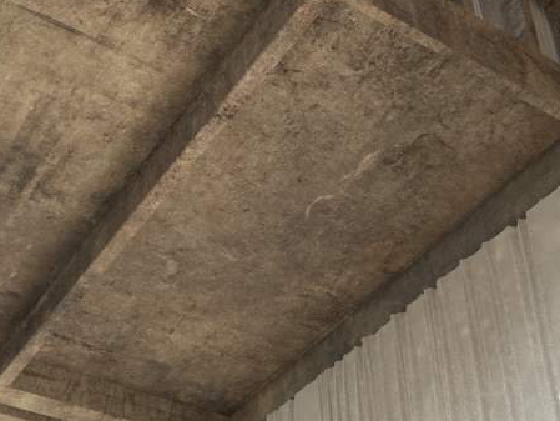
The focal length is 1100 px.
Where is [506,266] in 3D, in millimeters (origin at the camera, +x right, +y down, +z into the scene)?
(2393, 593, 11688)

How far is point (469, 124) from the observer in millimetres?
11759

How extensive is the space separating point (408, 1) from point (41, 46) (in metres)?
3.41

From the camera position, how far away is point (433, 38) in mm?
10140

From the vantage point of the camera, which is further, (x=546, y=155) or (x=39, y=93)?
(x=546, y=155)

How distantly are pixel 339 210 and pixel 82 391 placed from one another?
4672 millimetres

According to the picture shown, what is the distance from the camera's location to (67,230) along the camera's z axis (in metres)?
12.7

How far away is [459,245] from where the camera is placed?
42.0 feet

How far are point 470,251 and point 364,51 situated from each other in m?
2.87

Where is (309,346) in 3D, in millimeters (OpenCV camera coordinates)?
(406, 1815, 14735)

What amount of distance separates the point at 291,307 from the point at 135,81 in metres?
4.14

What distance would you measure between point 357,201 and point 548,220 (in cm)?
220

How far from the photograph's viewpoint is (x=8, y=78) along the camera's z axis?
10974 millimetres

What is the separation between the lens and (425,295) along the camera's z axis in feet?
41.5

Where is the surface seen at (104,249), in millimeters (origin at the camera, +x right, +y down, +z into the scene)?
(-1928, 423, 12129)

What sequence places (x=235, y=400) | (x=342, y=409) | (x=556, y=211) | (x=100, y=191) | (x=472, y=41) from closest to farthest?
(x=472, y=41), (x=556, y=211), (x=100, y=191), (x=342, y=409), (x=235, y=400)

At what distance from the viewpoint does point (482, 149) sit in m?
12.0

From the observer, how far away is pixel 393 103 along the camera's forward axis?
452 inches

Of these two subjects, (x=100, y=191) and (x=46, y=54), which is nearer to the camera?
(x=46, y=54)

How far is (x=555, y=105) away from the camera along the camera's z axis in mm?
10834

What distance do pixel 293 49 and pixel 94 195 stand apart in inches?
114

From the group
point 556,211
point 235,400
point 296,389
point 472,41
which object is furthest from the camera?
point 235,400

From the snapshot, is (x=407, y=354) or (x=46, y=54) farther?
(x=407, y=354)
